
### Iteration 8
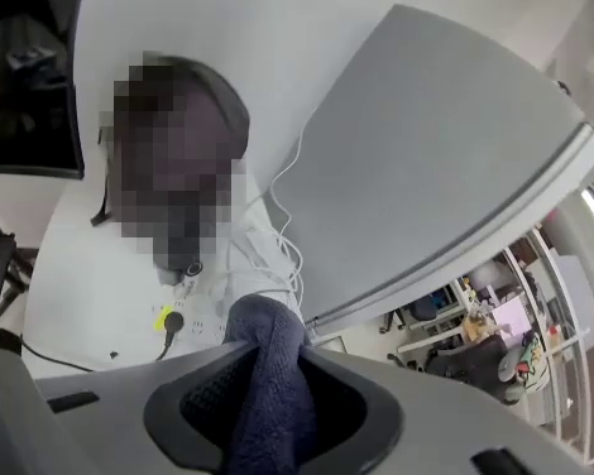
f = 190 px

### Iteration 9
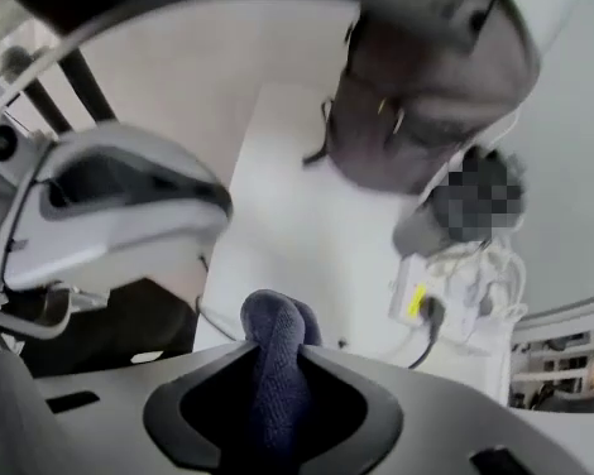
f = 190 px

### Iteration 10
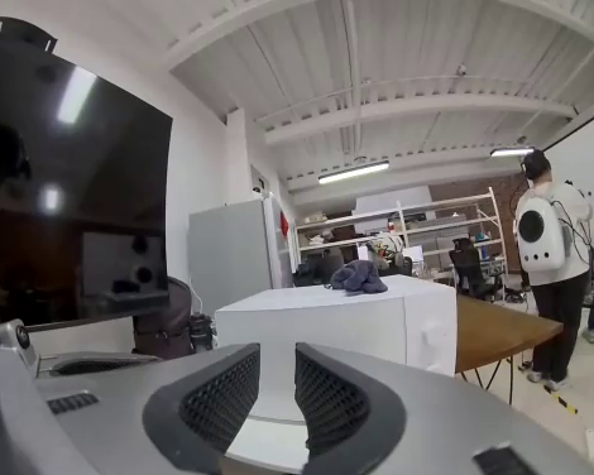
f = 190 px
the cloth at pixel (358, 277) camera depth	33.9cm
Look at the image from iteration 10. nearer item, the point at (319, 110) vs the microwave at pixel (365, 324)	the microwave at pixel (365, 324)
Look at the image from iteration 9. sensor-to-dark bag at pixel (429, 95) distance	18.6cm
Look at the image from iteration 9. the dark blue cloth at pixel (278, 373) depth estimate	8.1cm
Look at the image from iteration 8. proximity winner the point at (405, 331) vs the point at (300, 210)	the point at (300, 210)
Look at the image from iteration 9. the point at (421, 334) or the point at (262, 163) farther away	the point at (262, 163)
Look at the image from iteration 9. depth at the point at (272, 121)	37.4cm
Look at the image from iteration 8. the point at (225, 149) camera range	28.7cm
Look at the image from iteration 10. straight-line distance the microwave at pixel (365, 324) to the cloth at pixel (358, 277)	8.6cm
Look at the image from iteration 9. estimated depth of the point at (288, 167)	33.1cm
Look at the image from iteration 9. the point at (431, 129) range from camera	22.0cm
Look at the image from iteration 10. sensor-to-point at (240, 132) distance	182.8cm
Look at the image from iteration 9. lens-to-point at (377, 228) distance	31.2cm
